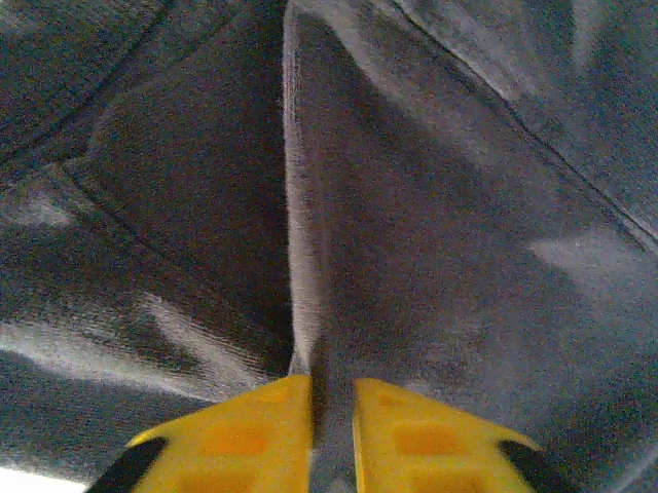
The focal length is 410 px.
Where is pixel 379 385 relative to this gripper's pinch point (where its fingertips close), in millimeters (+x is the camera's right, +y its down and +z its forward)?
(10, -6, -9)

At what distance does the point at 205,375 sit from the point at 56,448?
0.043 metres

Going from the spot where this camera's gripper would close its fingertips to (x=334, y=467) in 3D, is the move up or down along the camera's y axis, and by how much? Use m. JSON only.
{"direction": "down", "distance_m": 0.025}

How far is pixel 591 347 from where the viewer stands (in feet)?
0.387

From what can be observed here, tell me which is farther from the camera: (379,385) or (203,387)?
(203,387)

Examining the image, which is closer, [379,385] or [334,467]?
[379,385]

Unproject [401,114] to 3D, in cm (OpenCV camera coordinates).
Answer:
(1.8, -3.2, 9.6)

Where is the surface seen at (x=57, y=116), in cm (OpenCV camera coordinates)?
(-6.2, -3.1, 9.3)

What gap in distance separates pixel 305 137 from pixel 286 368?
57 mm

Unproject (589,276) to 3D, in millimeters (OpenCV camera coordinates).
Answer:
(73, 8, 112)

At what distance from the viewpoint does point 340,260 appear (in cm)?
9.8

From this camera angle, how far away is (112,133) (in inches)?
3.63

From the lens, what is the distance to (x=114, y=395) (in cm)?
10.5

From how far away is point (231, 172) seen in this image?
100mm

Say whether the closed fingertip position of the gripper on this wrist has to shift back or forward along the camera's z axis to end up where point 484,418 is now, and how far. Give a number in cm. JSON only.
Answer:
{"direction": "forward", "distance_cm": 2.1}

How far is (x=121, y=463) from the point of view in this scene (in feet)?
0.189

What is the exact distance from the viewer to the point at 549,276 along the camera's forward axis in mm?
110

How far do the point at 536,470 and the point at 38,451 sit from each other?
0.115 metres

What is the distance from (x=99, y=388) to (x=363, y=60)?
10.4 cm

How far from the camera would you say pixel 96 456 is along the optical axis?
107 millimetres

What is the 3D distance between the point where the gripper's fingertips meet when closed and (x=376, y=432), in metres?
0.029

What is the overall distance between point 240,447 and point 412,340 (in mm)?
51

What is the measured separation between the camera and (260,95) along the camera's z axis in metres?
0.098
